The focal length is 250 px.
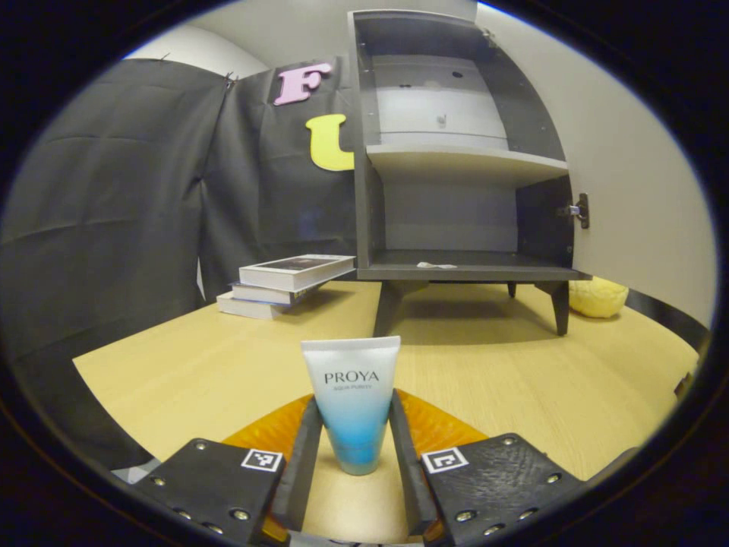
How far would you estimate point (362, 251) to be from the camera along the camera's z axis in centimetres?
13.4

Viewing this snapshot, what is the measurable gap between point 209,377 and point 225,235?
29.6 cm

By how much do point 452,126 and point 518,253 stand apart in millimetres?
159

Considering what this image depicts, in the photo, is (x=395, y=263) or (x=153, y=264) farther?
(x=153, y=264)

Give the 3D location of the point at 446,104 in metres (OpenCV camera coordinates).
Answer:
(0.092, -0.207, 0.191)

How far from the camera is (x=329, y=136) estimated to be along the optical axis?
0.297 meters

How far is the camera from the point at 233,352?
13.6 cm

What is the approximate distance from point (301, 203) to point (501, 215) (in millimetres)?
254

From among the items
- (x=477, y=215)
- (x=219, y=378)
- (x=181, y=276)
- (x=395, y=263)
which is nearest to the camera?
(x=219, y=378)

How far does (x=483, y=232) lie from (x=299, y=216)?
238mm

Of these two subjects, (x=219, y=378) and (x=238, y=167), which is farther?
(x=238, y=167)

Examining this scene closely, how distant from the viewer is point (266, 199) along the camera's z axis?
322 mm

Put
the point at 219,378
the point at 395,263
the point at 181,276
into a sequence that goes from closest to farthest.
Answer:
the point at 219,378, the point at 395,263, the point at 181,276

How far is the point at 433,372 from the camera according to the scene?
0.120 metres

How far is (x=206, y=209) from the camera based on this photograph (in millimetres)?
321

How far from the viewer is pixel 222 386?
3.90 inches

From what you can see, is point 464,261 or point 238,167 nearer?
point 464,261

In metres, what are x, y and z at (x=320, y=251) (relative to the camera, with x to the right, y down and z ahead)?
(-0.061, -0.034, 0.332)

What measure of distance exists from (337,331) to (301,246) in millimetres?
195

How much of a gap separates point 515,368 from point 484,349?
0.029m

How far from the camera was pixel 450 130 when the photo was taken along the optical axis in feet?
0.644

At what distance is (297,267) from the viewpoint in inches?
7.78

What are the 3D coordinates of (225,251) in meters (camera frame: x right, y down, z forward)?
(-0.218, -0.041, 0.338)
